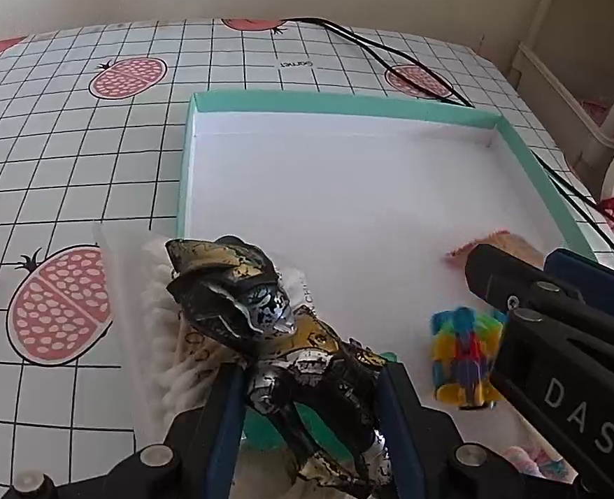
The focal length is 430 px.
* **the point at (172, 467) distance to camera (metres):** 0.07
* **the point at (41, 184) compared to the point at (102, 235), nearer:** point at (102, 235)
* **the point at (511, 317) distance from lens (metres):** 0.09
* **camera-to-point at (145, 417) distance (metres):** 0.12
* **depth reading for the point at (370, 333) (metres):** 0.20
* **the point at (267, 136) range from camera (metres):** 0.28
